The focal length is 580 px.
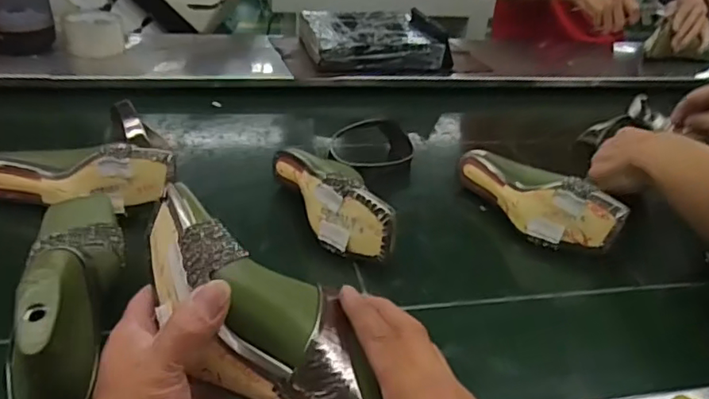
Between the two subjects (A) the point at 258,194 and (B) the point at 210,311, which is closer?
(B) the point at 210,311

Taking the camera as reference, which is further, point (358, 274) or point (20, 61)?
point (20, 61)

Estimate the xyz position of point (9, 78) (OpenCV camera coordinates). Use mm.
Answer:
(-537, -189, 897)

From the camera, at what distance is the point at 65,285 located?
41.4 centimetres

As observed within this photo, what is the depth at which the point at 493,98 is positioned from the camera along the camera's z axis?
1.472 metres

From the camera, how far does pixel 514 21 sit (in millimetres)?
1617

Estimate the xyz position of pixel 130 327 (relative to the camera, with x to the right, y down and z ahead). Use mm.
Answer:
(-138, 79, 356)

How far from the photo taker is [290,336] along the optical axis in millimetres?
353

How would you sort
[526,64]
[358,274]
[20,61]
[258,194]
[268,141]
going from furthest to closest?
1. [526,64]
2. [20,61]
3. [268,141]
4. [258,194]
5. [358,274]

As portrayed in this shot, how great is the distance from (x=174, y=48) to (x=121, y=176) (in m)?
0.822

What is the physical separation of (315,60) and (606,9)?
71.7cm

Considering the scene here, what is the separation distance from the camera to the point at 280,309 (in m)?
0.359

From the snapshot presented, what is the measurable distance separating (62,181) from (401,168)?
0.457 metres

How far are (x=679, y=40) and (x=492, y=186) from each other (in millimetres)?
827

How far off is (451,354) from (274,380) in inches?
8.90

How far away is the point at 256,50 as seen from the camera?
140.8 cm

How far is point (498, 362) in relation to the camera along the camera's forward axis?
531 millimetres

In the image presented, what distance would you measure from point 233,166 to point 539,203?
1.294 ft

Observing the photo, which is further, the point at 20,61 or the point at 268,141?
the point at 20,61

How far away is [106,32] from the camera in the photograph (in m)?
0.989

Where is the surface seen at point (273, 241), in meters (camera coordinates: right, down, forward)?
(-0.093, 0.048, 0.664)

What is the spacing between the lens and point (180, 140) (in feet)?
2.674

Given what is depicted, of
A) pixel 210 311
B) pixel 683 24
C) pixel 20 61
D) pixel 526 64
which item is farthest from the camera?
pixel 526 64
